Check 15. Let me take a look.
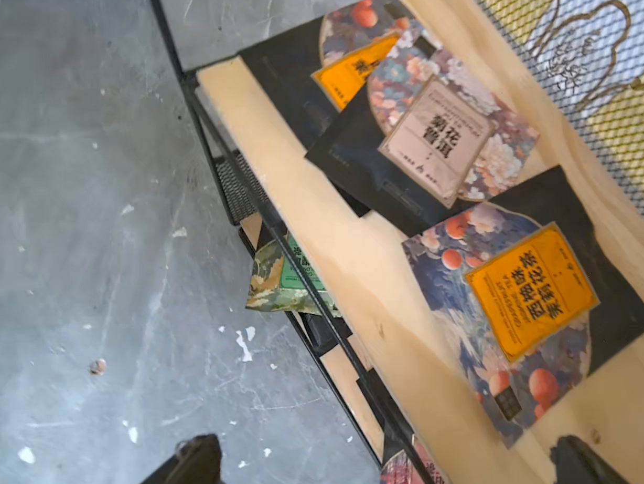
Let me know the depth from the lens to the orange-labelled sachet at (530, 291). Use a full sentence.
The orange-labelled sachet at (530, 291) has a depth from the camera of 13.3cm.

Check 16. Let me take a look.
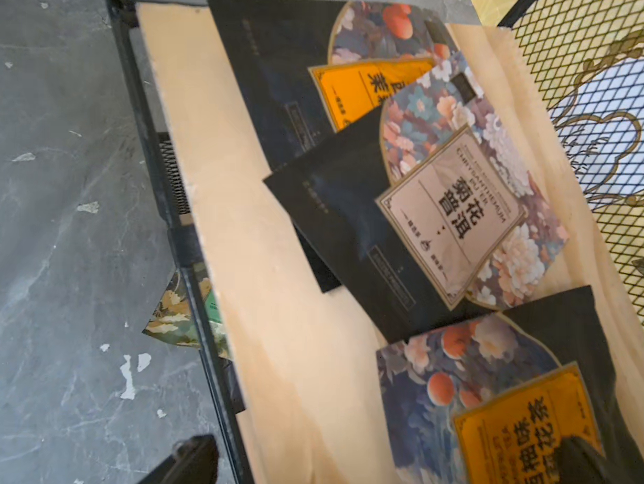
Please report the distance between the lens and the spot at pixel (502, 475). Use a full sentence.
The depth of the spot at pixel (502, 475) is 8.9cm.

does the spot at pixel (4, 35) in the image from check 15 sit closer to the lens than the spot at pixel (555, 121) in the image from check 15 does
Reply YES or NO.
NO

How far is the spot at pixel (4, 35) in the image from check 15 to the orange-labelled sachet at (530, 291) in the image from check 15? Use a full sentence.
In the real scene, the spot at pixel (4, 35) in the image from check 15 and the orange-labelled sachet at (530, 291) in the image from check 15 are separated by 46.2cm, point to point.

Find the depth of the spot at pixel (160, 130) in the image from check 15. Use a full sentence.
The spot at pixel (160, 130) in the image from check 15 lies at roughly 34.4cm from the camera.

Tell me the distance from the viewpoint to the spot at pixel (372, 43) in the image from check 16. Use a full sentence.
Judging by eye, the spot at pixel (372, 43) in the image from check 16 is 11.8cm from the camera.

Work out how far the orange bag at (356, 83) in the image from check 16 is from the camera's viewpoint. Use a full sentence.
The orange bag at (356, 83) in the image from check 16 has a depth from the camera of 11.1cm.

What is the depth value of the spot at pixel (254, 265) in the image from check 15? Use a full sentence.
The camera is separated from the spot at pixel (254, 265) in the image from check 15 by 28.9cm.

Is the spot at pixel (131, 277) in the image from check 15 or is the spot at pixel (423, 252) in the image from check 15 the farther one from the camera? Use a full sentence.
Of the spot at pixel (131, 277) in the image from check 15 and the spot at pixel (423, 252) in the image from check 15, the more remote from the camera is the spot at pixel (131, 277) in the image from check 15.

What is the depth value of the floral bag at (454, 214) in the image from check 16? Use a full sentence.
The depth at the floral bag at (454, 214) in the image from check 16 is 10.7cm.

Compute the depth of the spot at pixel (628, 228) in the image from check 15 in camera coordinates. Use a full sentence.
The camera is separated from the spot at pixel (628, 228) in the image from check 15 by 15.1cm.

